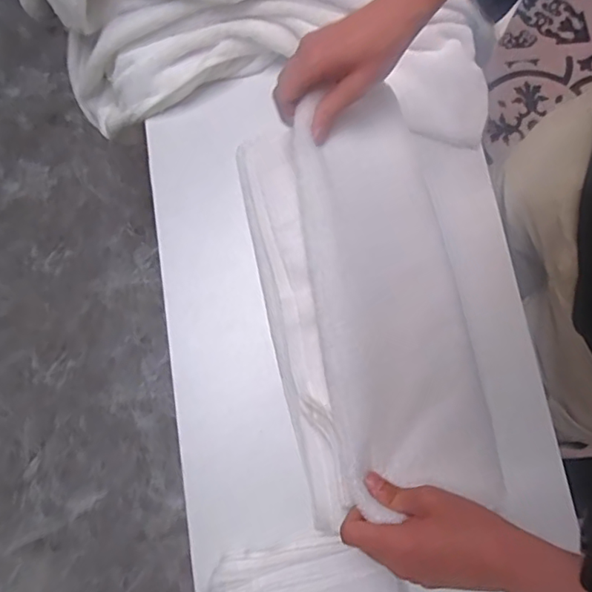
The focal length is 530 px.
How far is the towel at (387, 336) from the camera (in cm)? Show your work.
Edge pixels: (313, 95), (381, 521)
Physical size ≈ 41.0 cm
Size in pixels = sqrt((381 - 313)^2 + (521 - 95)^2) = 431 px
Distance from the camera = focal length * physical size / size in pixels = 530 * 41.0 / 431 = 50.4 cm
